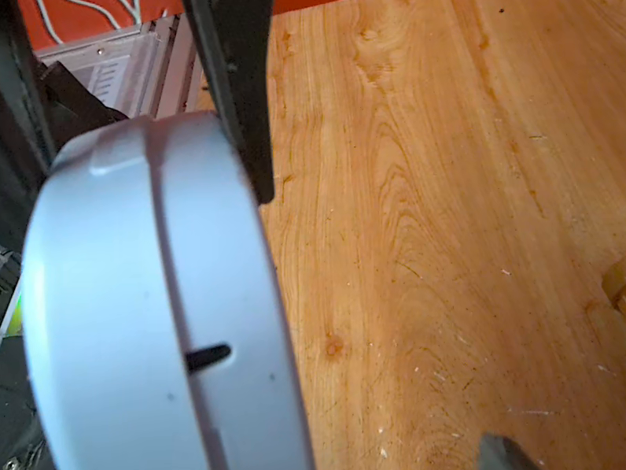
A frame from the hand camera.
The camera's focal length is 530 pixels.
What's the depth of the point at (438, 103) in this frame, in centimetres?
Approx. 41.3cm.
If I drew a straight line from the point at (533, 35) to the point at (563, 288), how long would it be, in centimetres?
Approx. 22.1cm.
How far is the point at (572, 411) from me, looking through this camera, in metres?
Approx. 0.279m.
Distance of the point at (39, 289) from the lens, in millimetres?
Approx. 82mm.
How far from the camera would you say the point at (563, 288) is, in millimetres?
Approx. 313mm.
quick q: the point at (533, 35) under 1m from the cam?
Yep.
